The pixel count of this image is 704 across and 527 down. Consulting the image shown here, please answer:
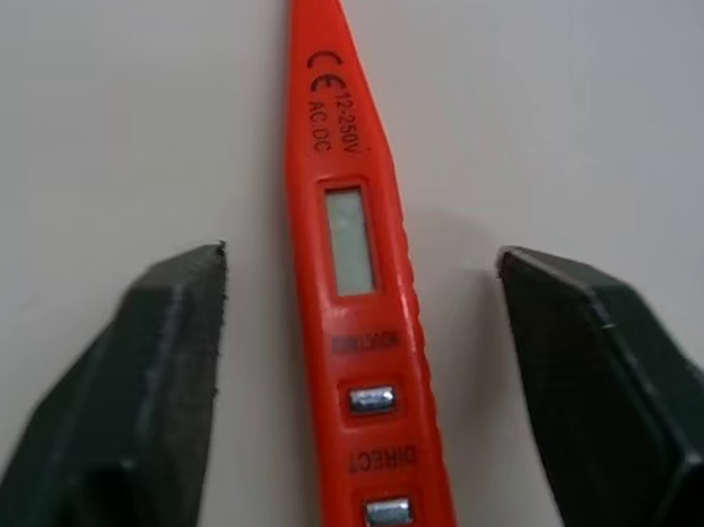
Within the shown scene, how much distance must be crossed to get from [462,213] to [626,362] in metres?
0.044

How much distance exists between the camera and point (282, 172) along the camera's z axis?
4.07 inches

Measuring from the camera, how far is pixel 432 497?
8.5 cm

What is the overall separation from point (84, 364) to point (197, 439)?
0.066 ft

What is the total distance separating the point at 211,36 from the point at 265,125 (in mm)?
21

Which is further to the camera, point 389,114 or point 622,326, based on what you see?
point 389,114

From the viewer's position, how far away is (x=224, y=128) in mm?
105

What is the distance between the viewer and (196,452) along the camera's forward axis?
0.078 meters

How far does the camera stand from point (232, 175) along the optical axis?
10.3 cm

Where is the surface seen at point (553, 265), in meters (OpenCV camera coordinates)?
(0.030, 0.000, 0.092)

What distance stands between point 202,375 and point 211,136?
4.3 centimetres

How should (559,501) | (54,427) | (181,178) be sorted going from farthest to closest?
1. (181,178)
2. (559,501)
3. (54,427)

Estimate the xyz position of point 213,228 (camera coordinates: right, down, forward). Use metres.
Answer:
(-0.023, -0.006, 0.100)

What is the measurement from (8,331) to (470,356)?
72 millimetres

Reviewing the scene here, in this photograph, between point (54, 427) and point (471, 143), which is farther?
point (471, 143)

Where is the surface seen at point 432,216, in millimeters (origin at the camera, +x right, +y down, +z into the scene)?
(13, -8, 103)

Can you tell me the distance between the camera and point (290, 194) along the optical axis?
99mm

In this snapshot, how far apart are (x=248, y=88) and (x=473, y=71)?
0.041 meters

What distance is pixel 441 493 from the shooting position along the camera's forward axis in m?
0.086

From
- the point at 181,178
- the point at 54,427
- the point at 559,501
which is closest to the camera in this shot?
the point at 54,427

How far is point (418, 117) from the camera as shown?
10.8 centimetres

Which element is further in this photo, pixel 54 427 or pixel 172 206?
pixel 172 206

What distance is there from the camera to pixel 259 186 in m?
0.103
